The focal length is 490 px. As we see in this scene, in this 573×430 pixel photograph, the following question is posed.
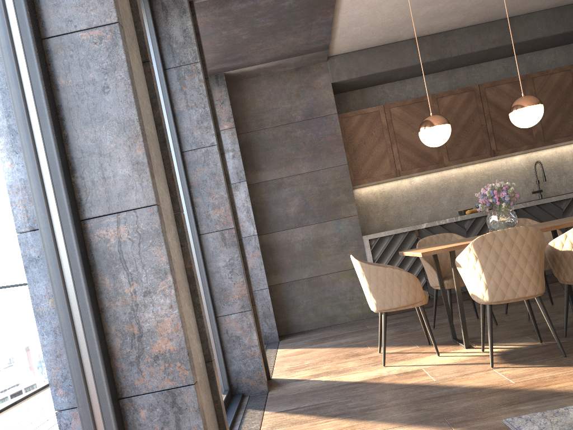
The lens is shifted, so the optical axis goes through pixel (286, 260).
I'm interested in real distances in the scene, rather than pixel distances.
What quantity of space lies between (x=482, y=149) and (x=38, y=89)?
5.31m

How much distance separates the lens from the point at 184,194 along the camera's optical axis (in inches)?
136

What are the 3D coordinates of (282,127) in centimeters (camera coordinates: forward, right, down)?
(572, -5, -154)

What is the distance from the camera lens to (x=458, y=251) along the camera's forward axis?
4511mm

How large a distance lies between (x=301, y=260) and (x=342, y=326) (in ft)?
2.91

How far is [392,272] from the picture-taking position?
350 cm

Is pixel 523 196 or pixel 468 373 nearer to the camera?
pixel 468 373

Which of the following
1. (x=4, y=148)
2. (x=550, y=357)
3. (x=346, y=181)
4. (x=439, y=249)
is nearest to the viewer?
(x=4, y=148)

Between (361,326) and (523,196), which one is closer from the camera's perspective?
(361,326)

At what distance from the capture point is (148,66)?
193cm

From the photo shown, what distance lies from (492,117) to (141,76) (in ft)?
16.4

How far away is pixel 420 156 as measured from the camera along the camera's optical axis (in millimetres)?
5831

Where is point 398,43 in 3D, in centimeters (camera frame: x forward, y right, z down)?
(566, 128, -248)

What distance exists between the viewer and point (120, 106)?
1607 mm

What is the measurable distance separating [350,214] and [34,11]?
4426mm

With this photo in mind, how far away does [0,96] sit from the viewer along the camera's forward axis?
137 centimetres

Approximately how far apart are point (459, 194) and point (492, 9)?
6.75ft

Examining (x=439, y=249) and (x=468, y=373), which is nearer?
(x=468, y=373)

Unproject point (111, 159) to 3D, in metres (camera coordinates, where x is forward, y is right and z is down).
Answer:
(1.61, -0.57, -0.33)

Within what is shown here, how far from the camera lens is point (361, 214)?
621 cm

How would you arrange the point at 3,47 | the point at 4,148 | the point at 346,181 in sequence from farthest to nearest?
the point at 346,181 > the point at 3,47 > the point at 4,148

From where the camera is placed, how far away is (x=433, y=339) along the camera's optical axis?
3.58 metres

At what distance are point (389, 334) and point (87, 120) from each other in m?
3.63
